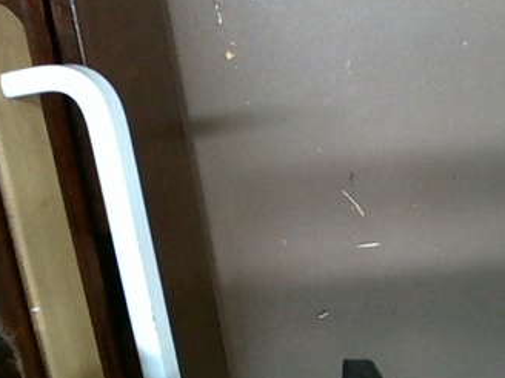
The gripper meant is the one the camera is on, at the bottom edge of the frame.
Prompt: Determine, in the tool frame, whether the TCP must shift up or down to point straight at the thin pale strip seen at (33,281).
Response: In the gripper frame, the vertical direction toward the thin pale strip seen at (33,281) is up.

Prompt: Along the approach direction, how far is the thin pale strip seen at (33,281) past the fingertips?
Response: 0.8 cm ahead.

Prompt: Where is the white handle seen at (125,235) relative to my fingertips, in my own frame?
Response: Go 1.2 cm to the left, 3.7 cm up and 1.0 cm forward.

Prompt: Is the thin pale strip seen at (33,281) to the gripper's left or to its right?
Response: I'd say left.

